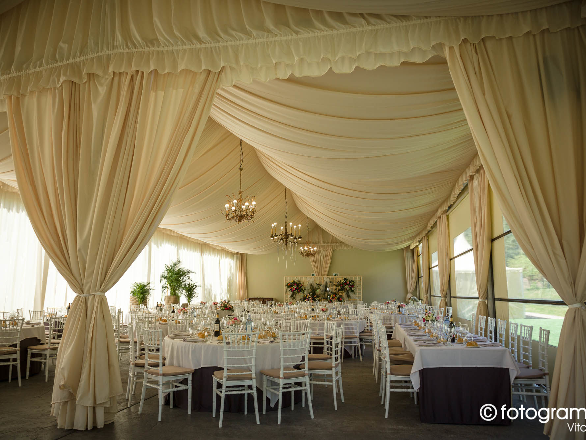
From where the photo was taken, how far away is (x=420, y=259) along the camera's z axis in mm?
16533

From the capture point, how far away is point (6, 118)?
5.27 metres

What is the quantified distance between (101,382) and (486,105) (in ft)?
13.8

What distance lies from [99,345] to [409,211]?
8060 millimetres

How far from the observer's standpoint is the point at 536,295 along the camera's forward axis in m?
5.68

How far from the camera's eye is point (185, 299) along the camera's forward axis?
1633 cm

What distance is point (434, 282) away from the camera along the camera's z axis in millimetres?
14015

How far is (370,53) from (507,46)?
1.10m

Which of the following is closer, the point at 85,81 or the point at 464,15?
the point at 464,15

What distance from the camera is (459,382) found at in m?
4.34

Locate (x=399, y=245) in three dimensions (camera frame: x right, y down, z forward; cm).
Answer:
(439, 107, 1648)

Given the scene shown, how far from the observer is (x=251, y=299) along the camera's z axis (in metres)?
20.2

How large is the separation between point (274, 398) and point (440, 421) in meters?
1.87

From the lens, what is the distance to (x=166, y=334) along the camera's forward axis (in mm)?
8116

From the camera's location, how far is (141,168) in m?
4.03

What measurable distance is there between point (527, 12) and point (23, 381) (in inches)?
315

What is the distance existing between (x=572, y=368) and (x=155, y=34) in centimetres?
439

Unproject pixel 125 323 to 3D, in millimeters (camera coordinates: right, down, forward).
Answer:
(-5547, 3424, 12870)

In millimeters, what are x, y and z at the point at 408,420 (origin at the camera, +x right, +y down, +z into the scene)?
(1290, 2242, 4461)

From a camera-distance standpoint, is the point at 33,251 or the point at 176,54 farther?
the point at 33,251

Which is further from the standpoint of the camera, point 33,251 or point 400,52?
point 33,251

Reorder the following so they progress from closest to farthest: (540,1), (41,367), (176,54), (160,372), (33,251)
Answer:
1. (540,1)
2. (176,54)
3. (160,372)
4. (41,367)
5. (33,251)

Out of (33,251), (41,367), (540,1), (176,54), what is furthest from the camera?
(33,251)
